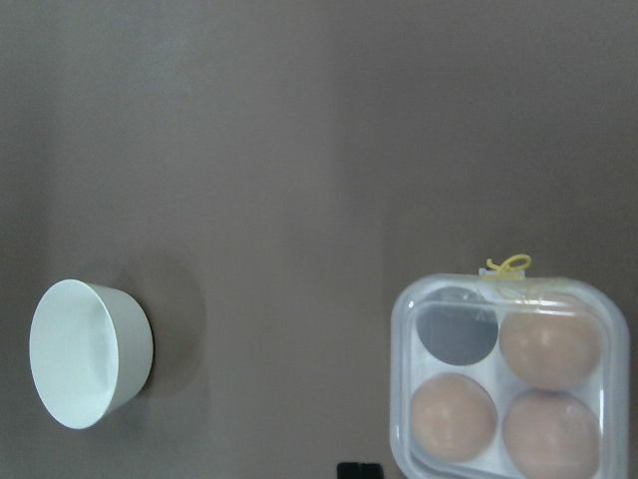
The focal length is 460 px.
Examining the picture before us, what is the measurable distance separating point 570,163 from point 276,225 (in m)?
0.19

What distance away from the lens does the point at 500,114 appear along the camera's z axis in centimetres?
26.7

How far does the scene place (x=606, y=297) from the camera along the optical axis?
0.23m

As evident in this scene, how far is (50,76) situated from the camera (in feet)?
1.60

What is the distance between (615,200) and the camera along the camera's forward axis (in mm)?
239

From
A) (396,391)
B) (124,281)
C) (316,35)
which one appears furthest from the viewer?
(124,281)

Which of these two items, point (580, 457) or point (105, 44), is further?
point (105, 44)

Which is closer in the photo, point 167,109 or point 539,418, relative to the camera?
point 539,418

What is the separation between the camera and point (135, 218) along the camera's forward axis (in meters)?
0.42

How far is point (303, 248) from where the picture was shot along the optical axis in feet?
1.08

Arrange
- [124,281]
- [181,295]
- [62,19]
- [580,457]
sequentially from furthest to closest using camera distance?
[62,19]
[124,281]
[181,295]
[580,457]

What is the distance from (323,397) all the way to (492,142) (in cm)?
20.0

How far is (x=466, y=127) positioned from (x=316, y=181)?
0.348ft

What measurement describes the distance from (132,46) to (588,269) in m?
0.41

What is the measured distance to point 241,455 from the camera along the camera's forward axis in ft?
1.15

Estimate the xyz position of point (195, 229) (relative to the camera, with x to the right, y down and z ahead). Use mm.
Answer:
(-103, -7, 380)

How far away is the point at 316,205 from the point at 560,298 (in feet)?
0.55

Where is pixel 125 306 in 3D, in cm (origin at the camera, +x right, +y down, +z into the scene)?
(-16.1, 5.7, 38.0)

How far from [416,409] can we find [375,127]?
0.577 feet

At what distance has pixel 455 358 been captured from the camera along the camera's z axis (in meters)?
0.24

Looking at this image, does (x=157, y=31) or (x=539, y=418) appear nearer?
(x=539, y=418)

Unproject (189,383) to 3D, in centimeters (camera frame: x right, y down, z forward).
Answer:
(-10.7, 12.0, 37.9)

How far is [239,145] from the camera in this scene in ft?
1.18
